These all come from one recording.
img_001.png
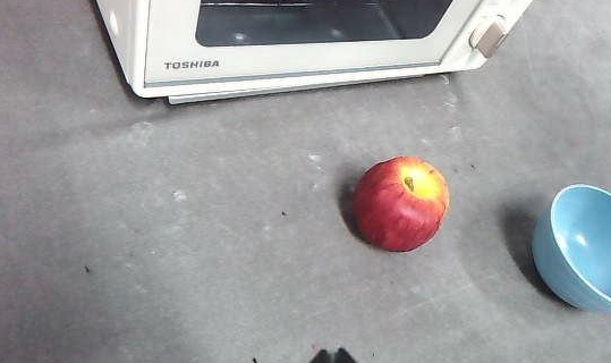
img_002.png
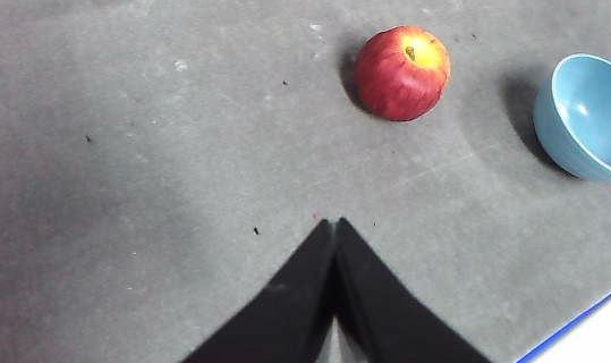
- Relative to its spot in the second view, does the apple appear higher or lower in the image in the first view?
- Lower
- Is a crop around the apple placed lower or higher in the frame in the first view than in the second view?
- Lower
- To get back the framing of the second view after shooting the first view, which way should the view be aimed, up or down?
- Down
